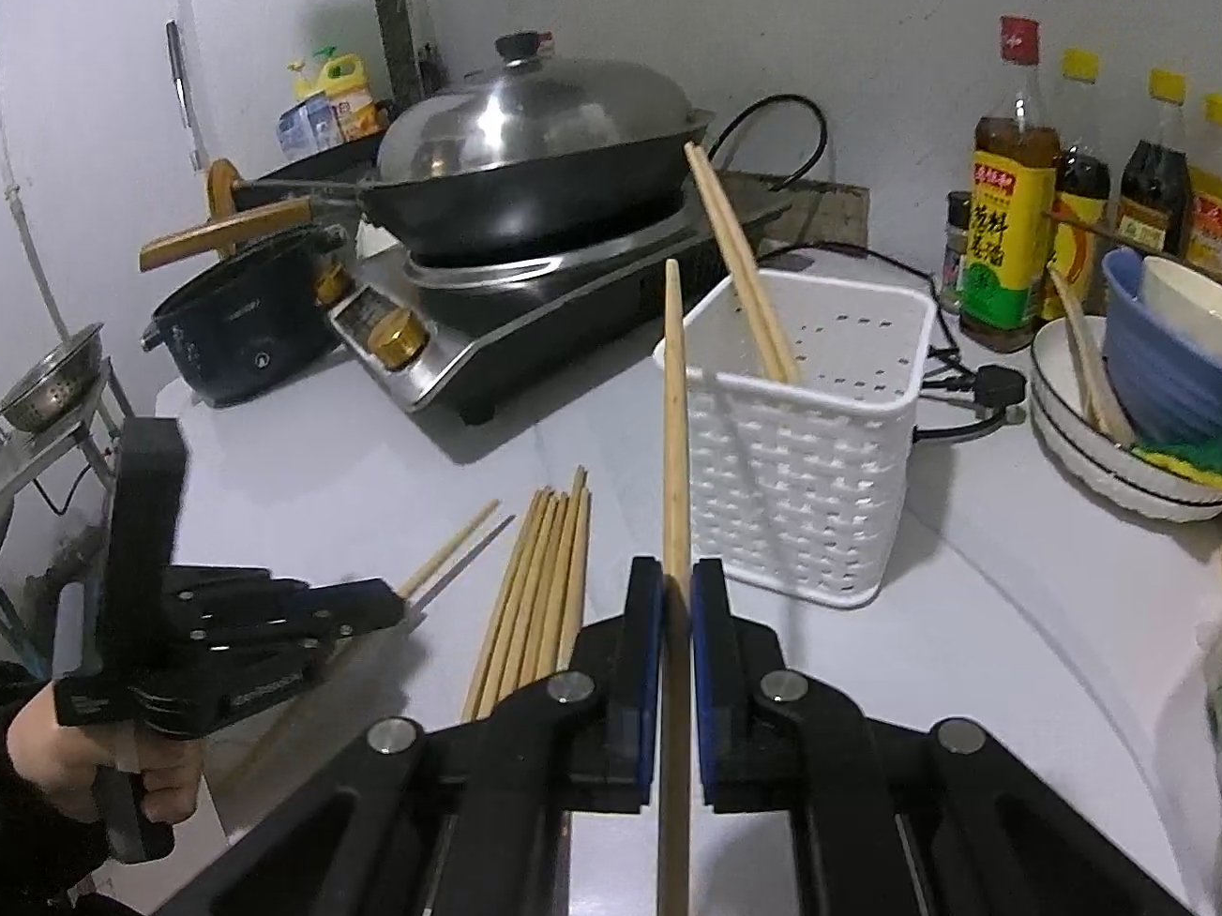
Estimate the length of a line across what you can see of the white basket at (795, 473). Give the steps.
Real size ≈ 15.1 cm
Edges: (764, 587), (817, 275)
Size in the image = √((817 - 764)² + (587 - 275)²) = 316 px
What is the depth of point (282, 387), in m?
0.516
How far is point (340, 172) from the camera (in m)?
0.892
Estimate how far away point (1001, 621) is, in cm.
22.8
